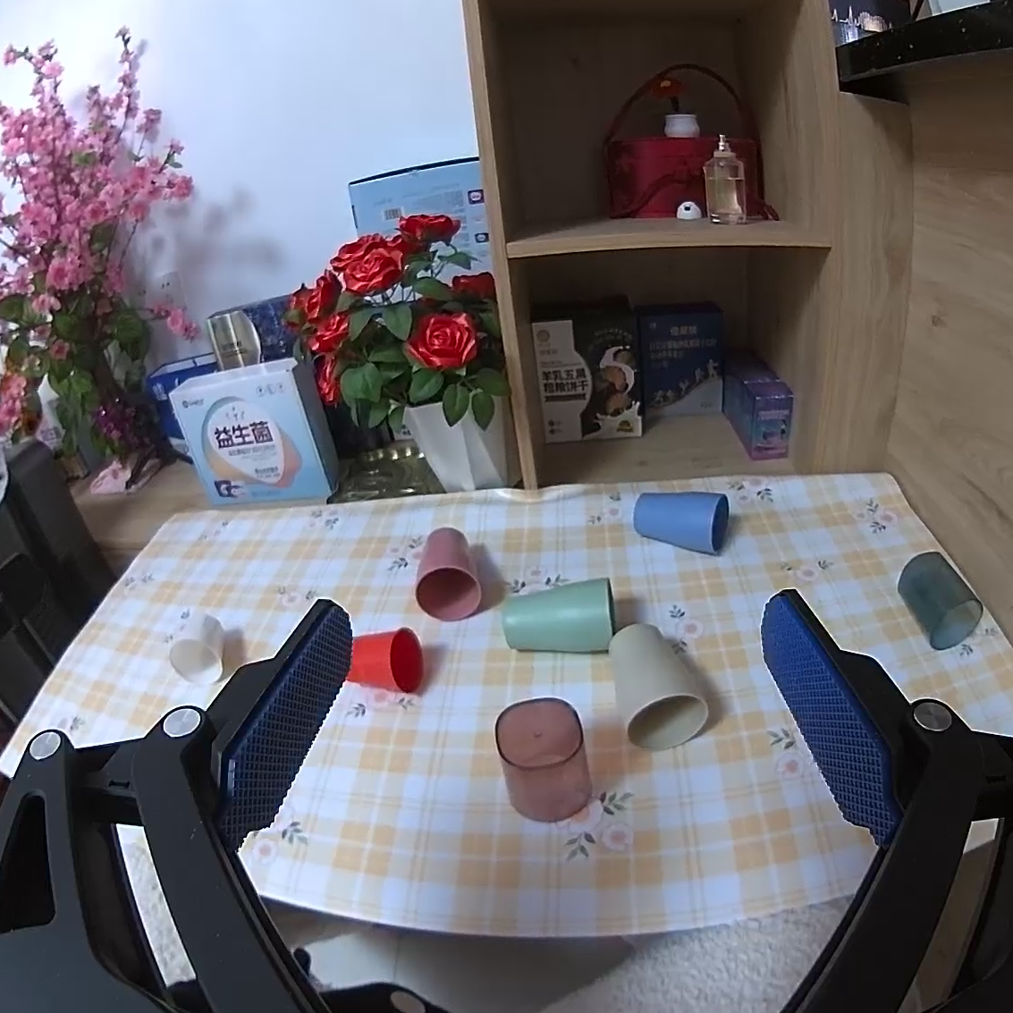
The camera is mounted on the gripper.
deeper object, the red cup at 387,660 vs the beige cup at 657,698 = red cup
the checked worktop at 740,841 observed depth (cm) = 33.0
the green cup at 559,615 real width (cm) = 6.6
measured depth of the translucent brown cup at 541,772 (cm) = 33.2
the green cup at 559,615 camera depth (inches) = 19.9
